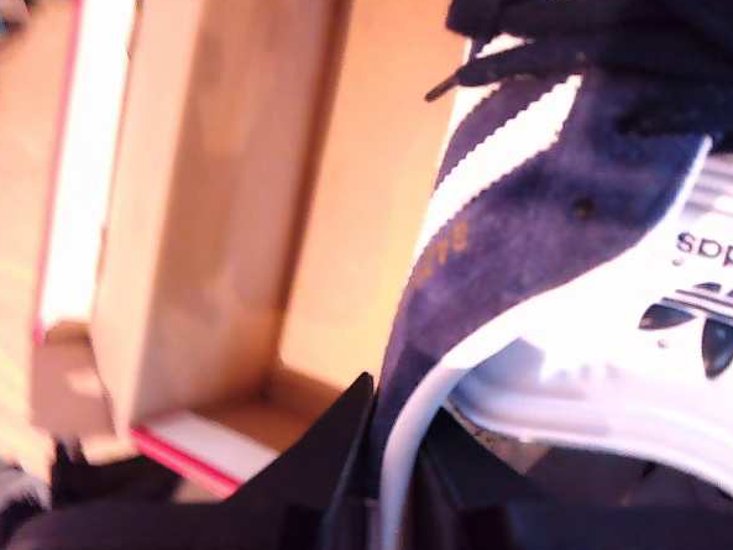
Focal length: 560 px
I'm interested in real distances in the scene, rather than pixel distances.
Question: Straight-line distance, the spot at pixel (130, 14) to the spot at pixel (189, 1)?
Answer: It comes to 191 millimeters.

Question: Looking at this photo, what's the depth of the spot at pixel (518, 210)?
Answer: I'd say 89 millimeters.

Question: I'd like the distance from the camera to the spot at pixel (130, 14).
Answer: Estimated at 455 millimeters.

